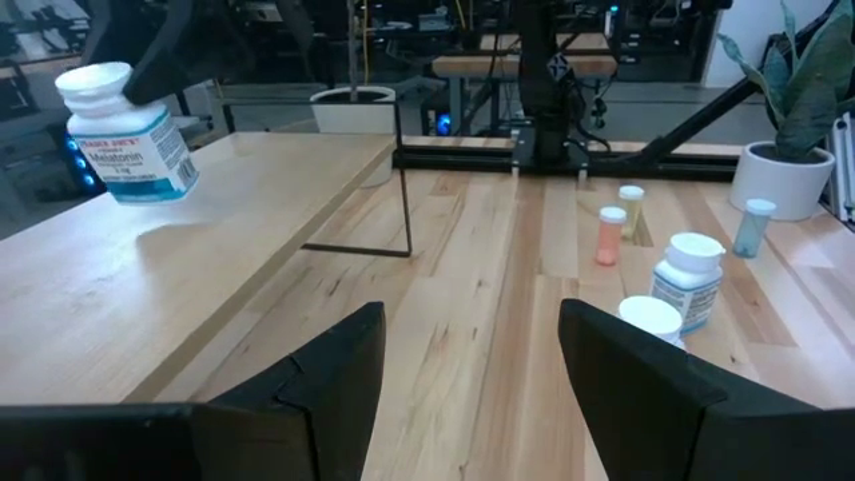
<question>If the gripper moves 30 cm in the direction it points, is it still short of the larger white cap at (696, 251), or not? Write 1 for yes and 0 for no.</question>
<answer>0</answer>
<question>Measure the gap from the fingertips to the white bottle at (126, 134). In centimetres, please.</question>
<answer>About 25.1 cm.</answer>
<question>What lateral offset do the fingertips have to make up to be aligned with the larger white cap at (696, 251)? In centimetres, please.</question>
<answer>20.4 cm right.</answer>
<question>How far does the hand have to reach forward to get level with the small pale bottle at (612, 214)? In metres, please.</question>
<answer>About 0.348 m.</answer>
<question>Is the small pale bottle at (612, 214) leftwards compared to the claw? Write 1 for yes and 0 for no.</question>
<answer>0</answer>
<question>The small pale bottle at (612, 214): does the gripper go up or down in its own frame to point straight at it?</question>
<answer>Down.</answer>
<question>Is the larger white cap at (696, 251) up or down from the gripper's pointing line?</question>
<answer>Down.</answer>
